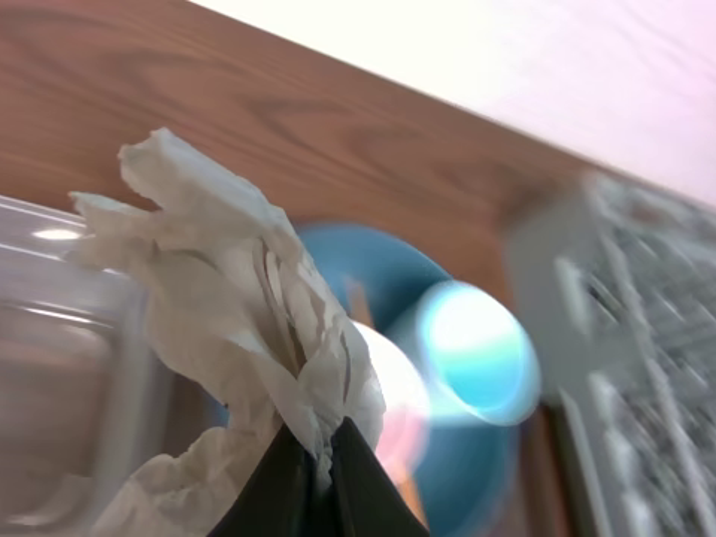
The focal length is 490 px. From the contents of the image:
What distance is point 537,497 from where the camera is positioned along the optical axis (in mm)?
366

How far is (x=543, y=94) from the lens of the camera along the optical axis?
54.0 centimetres

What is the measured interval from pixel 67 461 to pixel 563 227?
1.305ft

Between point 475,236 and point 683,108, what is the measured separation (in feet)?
1.002

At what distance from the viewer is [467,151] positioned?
1.711 feet

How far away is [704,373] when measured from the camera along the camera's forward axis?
0.491 meters

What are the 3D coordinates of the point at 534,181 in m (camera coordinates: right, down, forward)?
(0.196, -0.098, 0.561)

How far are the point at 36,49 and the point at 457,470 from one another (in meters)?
0.404

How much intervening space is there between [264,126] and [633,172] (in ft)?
1.670

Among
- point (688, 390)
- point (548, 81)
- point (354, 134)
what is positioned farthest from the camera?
point (548, 81)

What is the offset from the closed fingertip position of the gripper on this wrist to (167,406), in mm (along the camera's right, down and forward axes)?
(-98, 44, 171)

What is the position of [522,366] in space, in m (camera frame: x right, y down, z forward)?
(0.096, 0.058, 0.295)

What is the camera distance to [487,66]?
50.1 cm

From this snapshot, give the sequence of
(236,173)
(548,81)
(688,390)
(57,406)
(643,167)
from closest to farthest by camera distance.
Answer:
(57,406) → (236,173) → (688,390) → (548,81) → (643,167)

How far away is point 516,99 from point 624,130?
14.9 cm

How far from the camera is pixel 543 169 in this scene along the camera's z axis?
581 mm

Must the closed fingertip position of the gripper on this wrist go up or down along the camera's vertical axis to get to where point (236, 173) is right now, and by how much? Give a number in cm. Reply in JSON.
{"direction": "up", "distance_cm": 10.6}

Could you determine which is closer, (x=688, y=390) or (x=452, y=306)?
(x=452, y=306)

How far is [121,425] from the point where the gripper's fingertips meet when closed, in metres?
0.196

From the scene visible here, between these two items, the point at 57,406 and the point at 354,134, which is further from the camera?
the point at 354,134

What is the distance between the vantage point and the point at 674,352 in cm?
50.4

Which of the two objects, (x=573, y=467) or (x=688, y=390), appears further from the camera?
(x=688, y=390)

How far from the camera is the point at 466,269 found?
442 mm

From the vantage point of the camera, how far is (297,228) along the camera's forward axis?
0.369m

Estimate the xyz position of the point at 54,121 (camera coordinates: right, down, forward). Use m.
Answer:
(-0.204, -0.099, 0.306)

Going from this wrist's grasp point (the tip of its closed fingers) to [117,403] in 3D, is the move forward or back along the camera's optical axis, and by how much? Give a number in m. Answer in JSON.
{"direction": "forward", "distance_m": 0.155}

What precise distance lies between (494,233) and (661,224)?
6.16 inches
